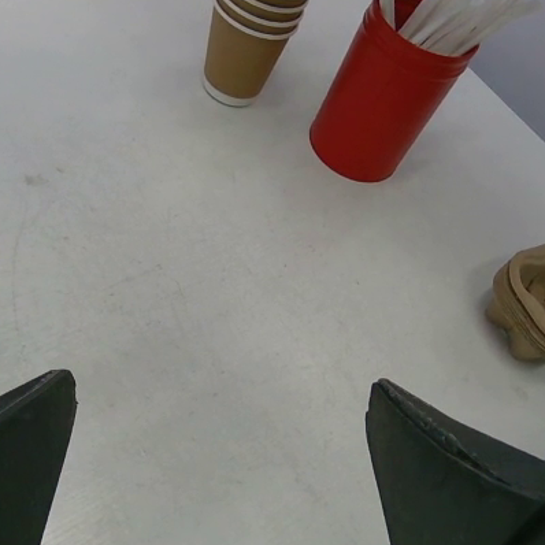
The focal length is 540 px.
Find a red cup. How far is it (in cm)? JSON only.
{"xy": [390, 85], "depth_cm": 47.4}
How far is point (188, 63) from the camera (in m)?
0.591
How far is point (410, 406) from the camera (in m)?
0.117
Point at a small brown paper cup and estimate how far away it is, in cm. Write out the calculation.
Position in the image: (241, 52)
Edges: (208, 48), (270, 72)
Apparent span = √((270 − 208)² + (72 − 48)²) = 66 px
Physical span ≈ 6.8 cm
Distance = focal length × physical span / apparent span = 540 × 6.8 / 66 = 55.6 cm
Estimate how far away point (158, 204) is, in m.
0.488
